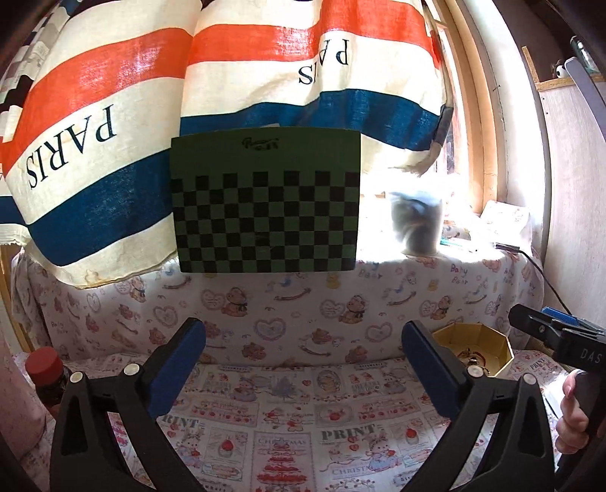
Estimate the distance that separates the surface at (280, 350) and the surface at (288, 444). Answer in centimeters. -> The vector from the surface at (280, 350) to the surface at (288, 444) has a length of 12.2cm.
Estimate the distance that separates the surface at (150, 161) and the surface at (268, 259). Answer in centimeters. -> The vector from the surface at (150, 161) to the surface at (268, 259) has a length of 14.7cm.
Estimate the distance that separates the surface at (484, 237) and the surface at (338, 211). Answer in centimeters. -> The vector from the surface at (484, 237) to the surface at (338, 211) has a length of 30.3cm.
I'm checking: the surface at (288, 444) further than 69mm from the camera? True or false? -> True
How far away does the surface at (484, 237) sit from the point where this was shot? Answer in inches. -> From the lens, the surface at (484, 237) is about 12.1in away.
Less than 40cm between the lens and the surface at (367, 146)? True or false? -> True
